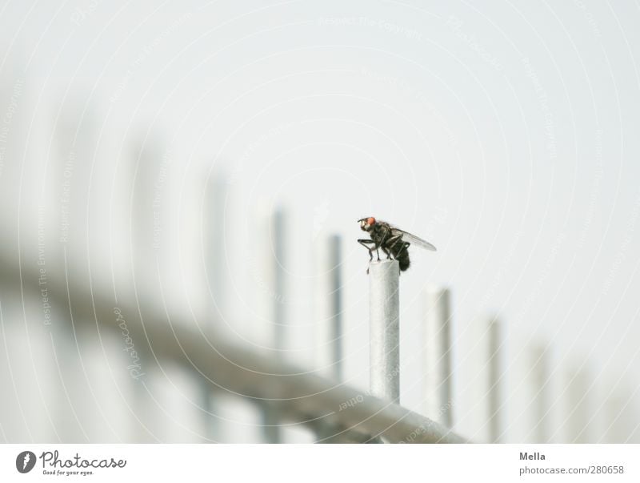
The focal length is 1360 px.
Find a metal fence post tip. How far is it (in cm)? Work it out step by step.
Location: (385, 330)
Edges: (383, 261), (386, 399)
Apparent size = sqrt((386 - 383)^2 + (399 - 261)^2) = 138 px
True size: about 1.6 cm
Distance from the camera = focal length * true size / apparent size = 1360 * 1.6 / 138 = 15.8 cm
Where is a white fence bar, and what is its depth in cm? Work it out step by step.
Location: (328, 307)
Edges: (328, 238), (330, 376)
Apparent size = sqrt((330 - 328)^2 + (376 - 238)^2) = 138 px
True size: about 1.8 cm
Distance from the camera = focal length * true size / apparent size = 1360 * 1.8 / 138 = 17.7 cm
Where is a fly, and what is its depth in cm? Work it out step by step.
Location: (390, 241)
Edges: (360, 227), (434, 251)
Apparent size = sqrt((434 - 360)^2 + (251 - 227)^2) = 78 px
True size: about 1.0 cm
Distance from the camera = focal length * true size / apparent size = 1360 * 1.0 / 78 = 17.4 cm
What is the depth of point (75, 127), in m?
0.161
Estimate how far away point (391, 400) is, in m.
0.159
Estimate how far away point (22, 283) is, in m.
0.141
